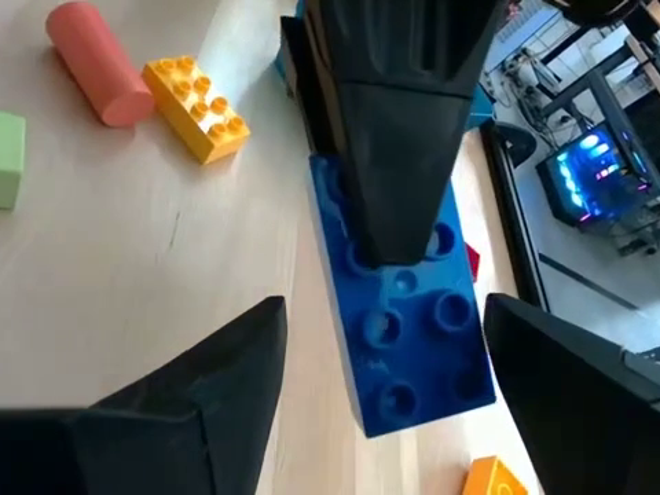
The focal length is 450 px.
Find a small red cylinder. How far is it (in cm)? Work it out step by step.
Position in the image: (113, 87)
Edge pixels: (74, 79), (123, 48)
Size in pixels = sqrt((123 - 74)^2 + (79 - 48)^2) = 58 px
Actual size ≈ 3.0 cm
Depth = focal length * actual size / size in pixels = 450 * 3.0 / 58 = 23.3 cm
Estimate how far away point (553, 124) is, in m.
3.814
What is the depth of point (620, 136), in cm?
292.9
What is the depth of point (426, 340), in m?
0.097
